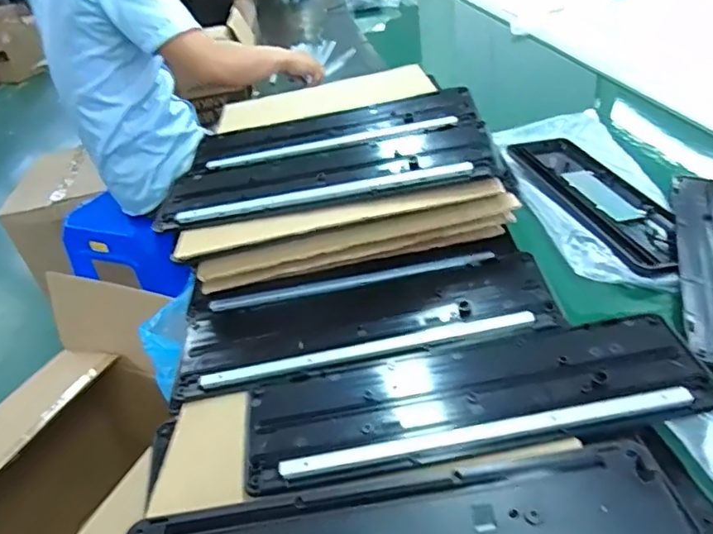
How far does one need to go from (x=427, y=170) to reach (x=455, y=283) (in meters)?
0.12

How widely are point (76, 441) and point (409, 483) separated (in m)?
0.85

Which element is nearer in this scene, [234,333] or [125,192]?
[234,333]

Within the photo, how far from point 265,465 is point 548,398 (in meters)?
0.22

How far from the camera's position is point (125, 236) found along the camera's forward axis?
1345 millimetres

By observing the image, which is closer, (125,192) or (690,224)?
(690,224)

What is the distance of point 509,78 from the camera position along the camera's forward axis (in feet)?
6.17

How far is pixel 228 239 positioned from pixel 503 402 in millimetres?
296

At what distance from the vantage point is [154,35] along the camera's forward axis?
1.04m

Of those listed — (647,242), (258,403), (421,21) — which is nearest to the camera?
(258,403)

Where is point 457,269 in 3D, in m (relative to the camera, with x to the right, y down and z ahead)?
(0.102, 0.002, 0.560)

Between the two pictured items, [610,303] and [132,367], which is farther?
[132,367]

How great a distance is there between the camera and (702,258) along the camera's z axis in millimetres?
611

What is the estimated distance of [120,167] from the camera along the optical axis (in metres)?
1.22

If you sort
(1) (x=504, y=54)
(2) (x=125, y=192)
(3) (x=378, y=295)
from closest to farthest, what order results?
(3) (x=378, y=295), (2) (x=125, y=192), (1) (x=504, y=54)

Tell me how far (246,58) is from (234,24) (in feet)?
2.25

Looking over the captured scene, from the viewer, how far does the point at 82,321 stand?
1172 millimetres

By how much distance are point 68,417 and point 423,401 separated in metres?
0.82

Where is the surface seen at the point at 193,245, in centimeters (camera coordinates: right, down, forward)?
(-15.9, -2.1, 54.9)

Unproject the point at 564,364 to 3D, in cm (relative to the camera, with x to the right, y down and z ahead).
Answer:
(16.7, 7.8, 44.9)

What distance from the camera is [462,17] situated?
222.8 centimetres

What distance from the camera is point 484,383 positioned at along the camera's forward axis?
45.0 centimetres

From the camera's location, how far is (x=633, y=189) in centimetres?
77.4
